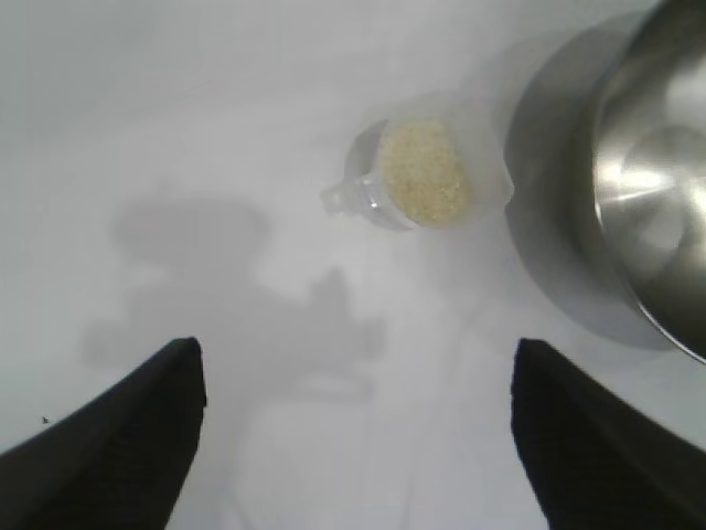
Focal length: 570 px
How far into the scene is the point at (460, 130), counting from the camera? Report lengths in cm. That's 34.9 cm.
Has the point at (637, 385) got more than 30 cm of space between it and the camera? Yes
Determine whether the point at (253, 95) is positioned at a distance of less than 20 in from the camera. Yes
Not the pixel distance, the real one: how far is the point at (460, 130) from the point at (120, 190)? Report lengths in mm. Roughly 202 mm in a straight line.
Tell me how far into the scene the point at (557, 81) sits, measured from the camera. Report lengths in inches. About 14.1 in from the camera.
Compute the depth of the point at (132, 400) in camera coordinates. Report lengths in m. Maybe 0.092 m.
